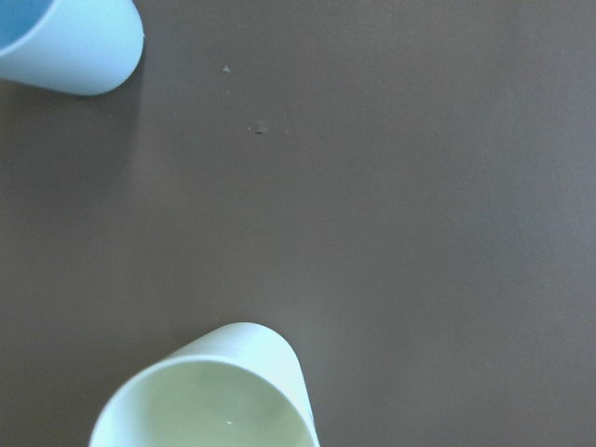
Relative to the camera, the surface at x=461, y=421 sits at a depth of 0.22 meters.
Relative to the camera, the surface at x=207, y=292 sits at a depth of 0.22 meters.
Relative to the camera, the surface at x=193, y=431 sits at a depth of 0.20 meters.
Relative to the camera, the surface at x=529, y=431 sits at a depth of 0.22 meters.
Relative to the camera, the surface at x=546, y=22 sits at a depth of 0.21 meters.
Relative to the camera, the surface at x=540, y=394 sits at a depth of 0.22 meters.
